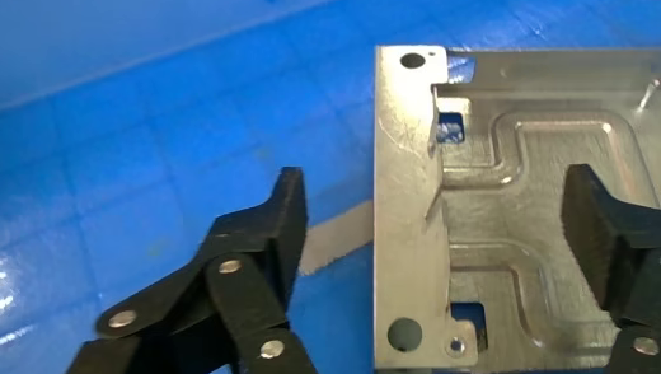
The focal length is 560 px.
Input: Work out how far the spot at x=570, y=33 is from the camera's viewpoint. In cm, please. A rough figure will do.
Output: 28 cm.
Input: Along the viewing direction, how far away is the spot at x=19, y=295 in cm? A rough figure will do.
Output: 22 cm.
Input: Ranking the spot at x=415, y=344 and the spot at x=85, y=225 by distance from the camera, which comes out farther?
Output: The spot at x=85, y=225.
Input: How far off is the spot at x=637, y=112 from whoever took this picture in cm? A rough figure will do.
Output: 21 cm.
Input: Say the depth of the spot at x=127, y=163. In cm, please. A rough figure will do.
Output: 25 cm.
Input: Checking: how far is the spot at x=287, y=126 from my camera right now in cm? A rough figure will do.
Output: 26 cm.
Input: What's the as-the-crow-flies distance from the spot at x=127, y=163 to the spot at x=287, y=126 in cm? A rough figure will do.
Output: 7 cm.
